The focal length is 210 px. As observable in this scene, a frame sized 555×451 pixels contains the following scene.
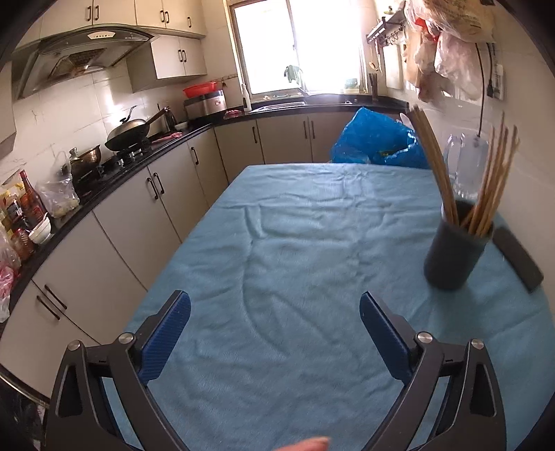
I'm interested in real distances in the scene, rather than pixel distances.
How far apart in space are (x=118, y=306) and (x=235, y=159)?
4.393ft

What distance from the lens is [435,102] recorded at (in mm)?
670

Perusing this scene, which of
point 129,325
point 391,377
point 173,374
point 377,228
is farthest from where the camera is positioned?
point 377,228

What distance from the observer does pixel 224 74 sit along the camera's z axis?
1603 millimetres

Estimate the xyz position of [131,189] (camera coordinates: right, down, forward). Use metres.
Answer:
(-0.678, -0.200, 0.824)

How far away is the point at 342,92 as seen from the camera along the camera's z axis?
1.56 meters

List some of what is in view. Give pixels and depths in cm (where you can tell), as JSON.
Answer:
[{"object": "dark cylindrical holder", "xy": [454, 253], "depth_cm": 18.0}, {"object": "wooden chopsticks", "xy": [486, 194]}, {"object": "dark flat phone", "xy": [519, 258]}]

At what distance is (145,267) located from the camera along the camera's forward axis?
3.054 feet

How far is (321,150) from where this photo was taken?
1.42 metres

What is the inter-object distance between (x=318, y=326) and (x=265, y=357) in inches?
2.71

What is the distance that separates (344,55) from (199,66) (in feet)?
4.43

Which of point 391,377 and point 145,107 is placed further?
point 145,107

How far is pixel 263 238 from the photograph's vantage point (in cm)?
35.3

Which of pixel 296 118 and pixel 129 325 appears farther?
pixel 296 118

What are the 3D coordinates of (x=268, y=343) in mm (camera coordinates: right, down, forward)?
(-7, 122, 211)

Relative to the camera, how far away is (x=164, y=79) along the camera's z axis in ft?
3.88

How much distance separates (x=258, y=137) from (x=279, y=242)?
133.8cm

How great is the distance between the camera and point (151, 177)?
0.94 metres
